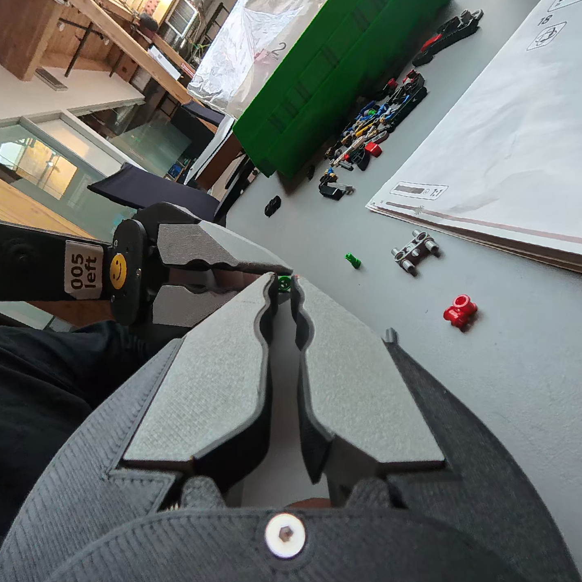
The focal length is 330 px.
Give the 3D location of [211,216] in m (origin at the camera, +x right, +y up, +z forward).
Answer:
(-0.308, 0.281, 1.280)

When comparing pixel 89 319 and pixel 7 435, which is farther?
pixel 89 319

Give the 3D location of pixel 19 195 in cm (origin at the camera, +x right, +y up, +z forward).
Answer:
(-68.4, 23.5, 82.7)

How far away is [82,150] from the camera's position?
13.812 ft

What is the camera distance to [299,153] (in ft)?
1.50

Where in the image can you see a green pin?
[283,283]

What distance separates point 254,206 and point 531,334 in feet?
1.57

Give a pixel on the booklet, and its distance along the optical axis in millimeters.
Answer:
(529, 130), 186 millimeters

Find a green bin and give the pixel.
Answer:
[337,66]

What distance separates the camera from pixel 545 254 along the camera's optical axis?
0.449ft

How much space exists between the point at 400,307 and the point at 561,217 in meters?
0.08

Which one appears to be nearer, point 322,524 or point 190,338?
point 322,524

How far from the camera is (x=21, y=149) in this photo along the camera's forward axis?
12.226 feet

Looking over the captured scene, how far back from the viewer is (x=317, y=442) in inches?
2.71

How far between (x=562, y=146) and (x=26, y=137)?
509.8cm

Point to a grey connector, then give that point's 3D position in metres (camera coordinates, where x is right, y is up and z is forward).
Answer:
(414, 253), at (0.072, 0.021, 0.195)

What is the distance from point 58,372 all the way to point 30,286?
194 mm

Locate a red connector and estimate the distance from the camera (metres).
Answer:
[460, 312], 0.148 metres

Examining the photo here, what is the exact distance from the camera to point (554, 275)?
135mm

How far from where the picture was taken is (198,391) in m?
0.08

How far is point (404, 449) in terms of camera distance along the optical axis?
0.214 feet

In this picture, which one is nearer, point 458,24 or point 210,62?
point 458,24
